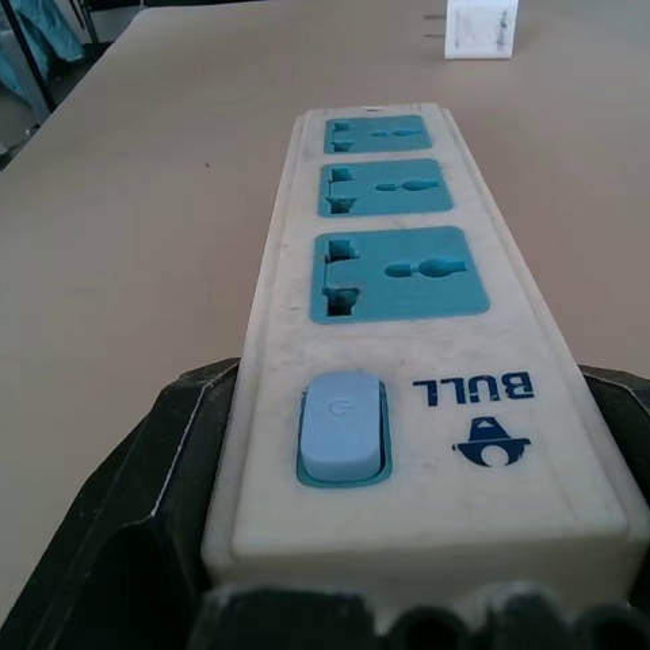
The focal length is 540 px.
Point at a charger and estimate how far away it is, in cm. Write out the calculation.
Location: (480, 29)
Opposite edges: (446, 29), (515, 29)
Apparent span = 515 − 446 = 69 px
True span ≈ 4.5 cm
Depth = focal length × true span / apparent span = 540 × 4.5 / 69 = 35.2 cm
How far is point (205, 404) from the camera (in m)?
0.075
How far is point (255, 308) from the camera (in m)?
0.102
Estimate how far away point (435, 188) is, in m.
0.138
